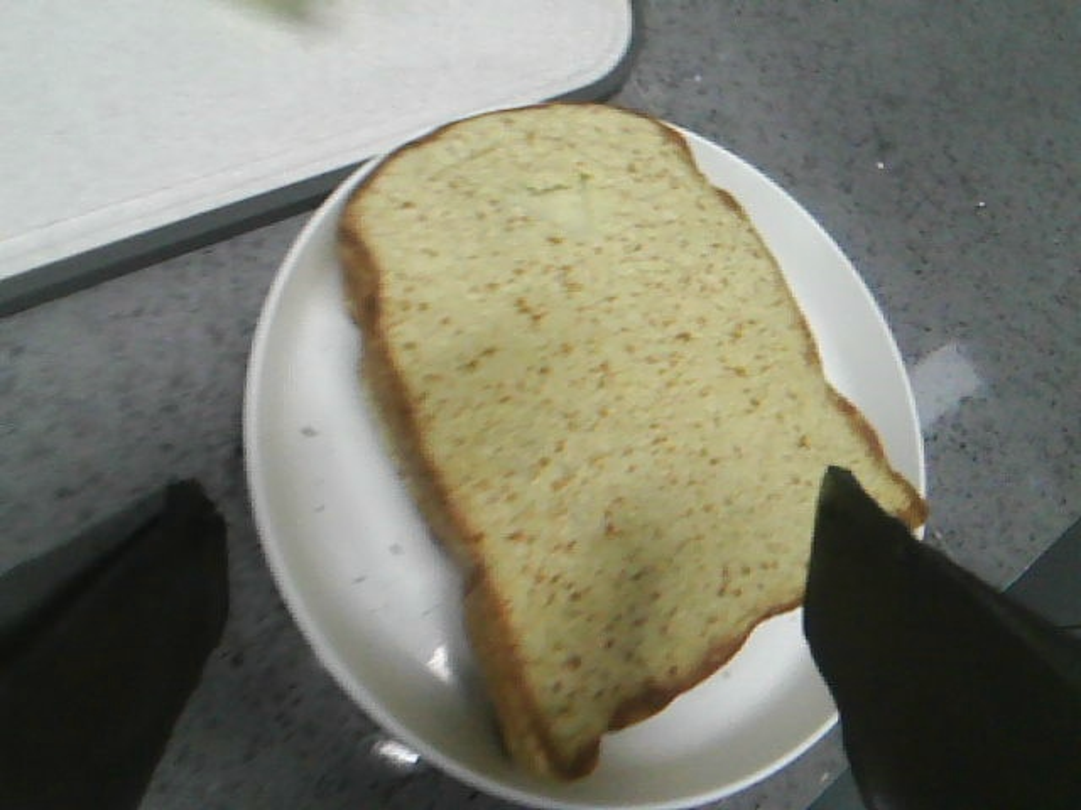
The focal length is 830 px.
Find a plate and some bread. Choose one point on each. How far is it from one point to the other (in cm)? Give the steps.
Plate: pixel (369, 586), depth ≈ 19.3 cm
Bread: pixel (617, 421), depth ≈ 19.1 cm
Gap in the image plane ≈ 6.9 cm
Depth gap = 19.3 - 19.1 = 0.2 cm
Distance = sqrt(gap in the image plane^2 + depth gap^2) = sqrt(6.9^2 + 0.2^2) = 6.9 cm
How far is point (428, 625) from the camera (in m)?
0.190
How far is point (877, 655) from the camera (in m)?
0.086
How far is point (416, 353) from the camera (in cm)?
18.3
